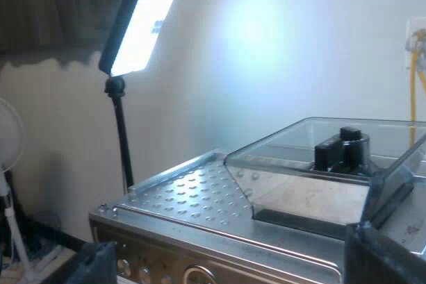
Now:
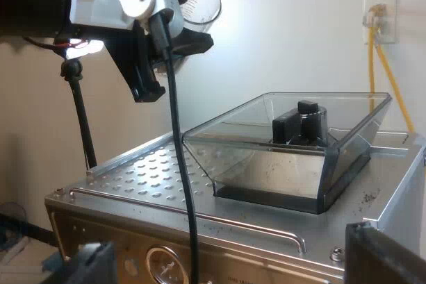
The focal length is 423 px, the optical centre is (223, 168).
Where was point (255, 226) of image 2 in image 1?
[294, 252]
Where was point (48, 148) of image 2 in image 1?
[87, 161]
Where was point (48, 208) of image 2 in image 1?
[91, 223]
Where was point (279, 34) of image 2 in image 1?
[318, 57]
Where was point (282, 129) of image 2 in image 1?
[324, 156]
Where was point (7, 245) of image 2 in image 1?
[42, 253]
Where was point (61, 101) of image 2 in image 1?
[102, 116]
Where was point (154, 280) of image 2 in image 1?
out of view
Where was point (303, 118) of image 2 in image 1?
[345, 145]
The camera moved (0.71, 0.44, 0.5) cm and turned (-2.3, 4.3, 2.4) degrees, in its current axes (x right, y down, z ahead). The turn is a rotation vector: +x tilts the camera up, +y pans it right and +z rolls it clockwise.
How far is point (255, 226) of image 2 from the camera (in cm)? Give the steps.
Match in image 1: (294, 252)
Lens distortion: small
With the camera's turn undone = (294, 252) rotated by (2.3, -4.3, -2.4) degrees = (264, 231)
Shift in x = 264 - 255 = 9 px, too small to triangulate
Estimated depth ≈ 30.8 cm
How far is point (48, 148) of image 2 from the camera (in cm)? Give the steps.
Match in image 1: (87, 161)
Lens distortion: small
With the camera's turn undone = (87, 161) rotated by (2.3, -4.3, -2.4) degrees = (50, 150)
Shift in x = 50 - 48 = 2 px, too small to triangulate
Estimated depth ≈ 188.1 cm
